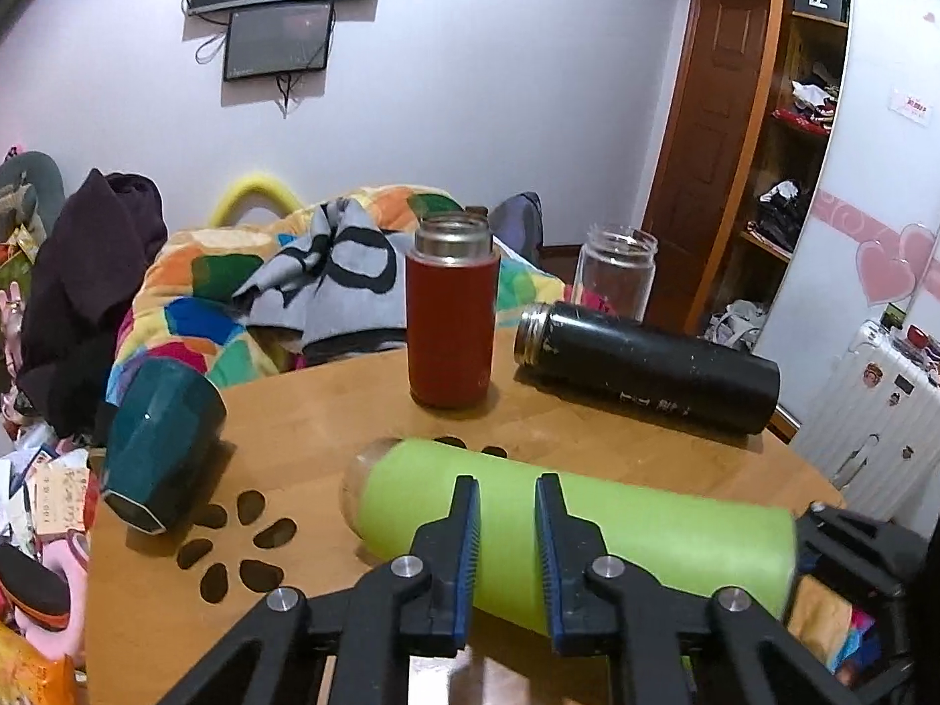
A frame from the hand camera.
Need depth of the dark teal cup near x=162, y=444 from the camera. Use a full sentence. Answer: Looking through the camera, the dark teal cup near x=162, y=444 is about 159 mm away.
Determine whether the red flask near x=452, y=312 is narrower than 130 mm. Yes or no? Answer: Yes.
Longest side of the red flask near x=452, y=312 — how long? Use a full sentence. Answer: Judging from the image, the red flask near x=452, y=312 is about 137 mm long.
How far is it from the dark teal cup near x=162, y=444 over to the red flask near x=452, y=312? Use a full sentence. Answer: The straight-line distance between the dark teal cup near x=162, y=444 and the red flask near x=452, y=312 is 189 mm.
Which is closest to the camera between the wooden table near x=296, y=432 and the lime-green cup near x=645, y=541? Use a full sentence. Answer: Between the wooden table near x=296, y=432 and the lime-green cup near x=645, y=541, the one that comes first in depth is the lime-green cup.
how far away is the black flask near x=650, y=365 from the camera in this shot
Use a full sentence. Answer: Measured from the camera, the black flask near x=650, y=365 is 287 mm away.
